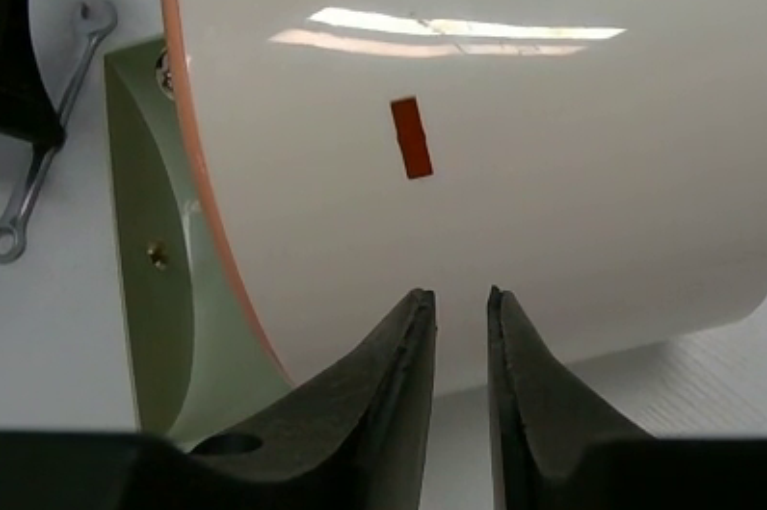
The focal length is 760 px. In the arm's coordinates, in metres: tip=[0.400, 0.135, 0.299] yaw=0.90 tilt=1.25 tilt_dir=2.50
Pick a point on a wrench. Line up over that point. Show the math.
Wrench: pixel (39, 166)
Spot straight below the gripper: (517, 437)
Offset right in the picture ≈ -0.312 m
Offset up in the picture ≈ 0.169 m
Picture right, in the arm's axes = (cos(yaw), sin(yaw)) = (cos(0.90), sin(0.90)) = (0.622, 0.783)
Picture up, in the arm's axes = (-sin(yaw), cos(yaw)) = (-0.783, 0.622)
Move = offset right × picture right + offset up × picture up = -0.312 × (0.622, 0.783) + 0.169 × (-0.783, 0.622) = (-0.326, -0.139) m
Target = tip + move = (0.400, 0.135) + (-0.326, -0.139) = (0.074, -0.004) m
Length of the move = √((-0.326)² + (-0.139)²) = 0.354 m
Lined up to begin with (within 0.02 m)? 0.354 ≥ 0.02, so no
